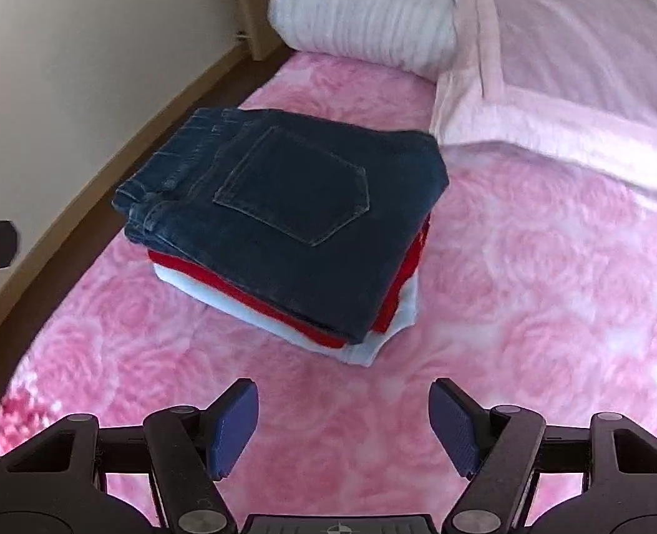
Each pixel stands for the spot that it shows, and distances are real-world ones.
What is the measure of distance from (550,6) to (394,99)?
0.304 metres

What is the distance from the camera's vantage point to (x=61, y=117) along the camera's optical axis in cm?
121.1

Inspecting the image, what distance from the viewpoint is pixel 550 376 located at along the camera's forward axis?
0.447m

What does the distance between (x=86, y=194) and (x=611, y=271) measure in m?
1.488

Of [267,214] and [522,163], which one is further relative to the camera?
[522,163]

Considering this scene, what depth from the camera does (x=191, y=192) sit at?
0.458 m

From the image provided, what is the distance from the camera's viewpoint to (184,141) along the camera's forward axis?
518 millimetres

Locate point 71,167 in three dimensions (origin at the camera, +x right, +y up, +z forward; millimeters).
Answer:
(-826, 325, 1318)

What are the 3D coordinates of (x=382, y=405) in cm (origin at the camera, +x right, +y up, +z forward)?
(5.4, -13.7, 44.7)

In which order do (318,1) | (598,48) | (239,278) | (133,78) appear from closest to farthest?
(239,278), (598,48), (318,1), (133,78)

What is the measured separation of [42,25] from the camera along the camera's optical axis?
1011 millimetres

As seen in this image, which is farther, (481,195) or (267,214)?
(481,195)

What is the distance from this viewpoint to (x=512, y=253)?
54.8 cm

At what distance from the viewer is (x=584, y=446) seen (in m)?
0.079

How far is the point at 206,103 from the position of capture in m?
1.639

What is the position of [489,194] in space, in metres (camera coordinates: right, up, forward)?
(0.219, 0.100, 0.606)

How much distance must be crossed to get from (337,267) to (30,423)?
405 mm

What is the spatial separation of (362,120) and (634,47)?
445mm

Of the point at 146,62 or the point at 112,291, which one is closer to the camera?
the point at 112,291

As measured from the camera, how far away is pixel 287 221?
1.438 ft

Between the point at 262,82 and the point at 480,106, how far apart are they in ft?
4.195

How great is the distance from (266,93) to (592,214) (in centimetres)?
55.8

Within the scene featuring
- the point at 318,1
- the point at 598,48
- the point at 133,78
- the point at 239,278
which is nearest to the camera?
the point at 239,278
